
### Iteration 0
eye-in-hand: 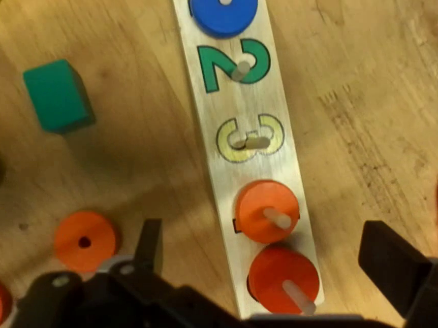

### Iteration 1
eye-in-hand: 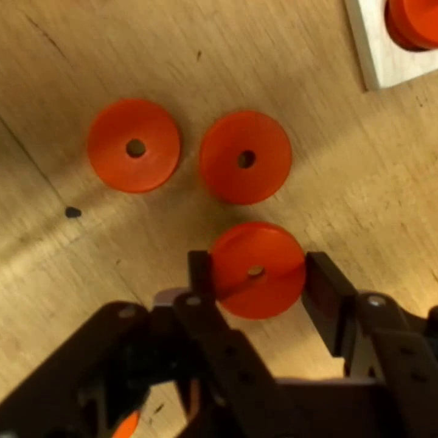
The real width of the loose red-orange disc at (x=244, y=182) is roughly 36 mm.
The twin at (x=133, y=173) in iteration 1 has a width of 36 mm.
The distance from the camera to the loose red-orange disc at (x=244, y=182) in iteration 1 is 176 mm.
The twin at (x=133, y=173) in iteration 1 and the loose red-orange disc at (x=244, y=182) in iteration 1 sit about 43 mm from each other.
